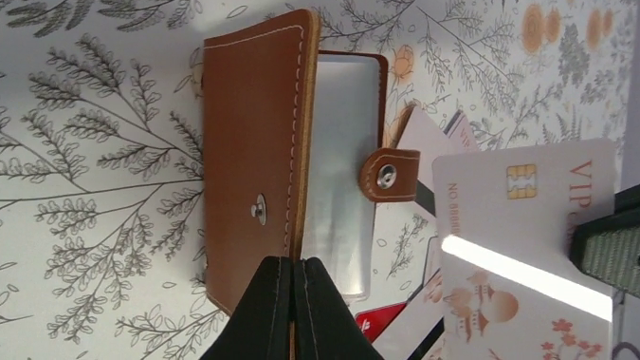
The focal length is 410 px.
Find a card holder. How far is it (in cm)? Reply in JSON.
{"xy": [301, 169], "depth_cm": 9.7}
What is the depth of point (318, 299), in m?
0.071
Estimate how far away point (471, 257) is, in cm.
13.7
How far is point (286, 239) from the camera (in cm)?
9.9
